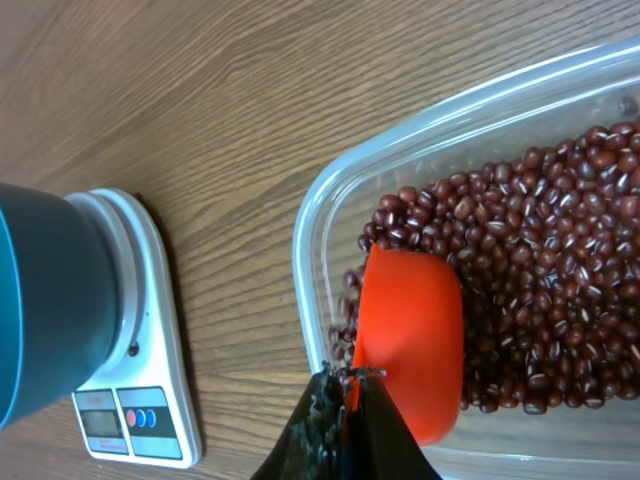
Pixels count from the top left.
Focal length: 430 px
1. The surface at (x=200, y=278) further away than the surface at (x=436, y=246)?
Yes.
2. Estimate the distance between the camera and the surface at (x=579, y=64).
0.104 meters.
3. What's the straight distance from the surface at (x=200, y=278) over to the surface at (x=298, y=366)?
0.104 meters.
4. i need the depth for the surface at (x=122, y=38)
0.383 meters.
5. Which is the more faraway one, the surface at (x=162, y=394) or the surface at (x=298, y=366)?
The surface at (x=162, y=394).
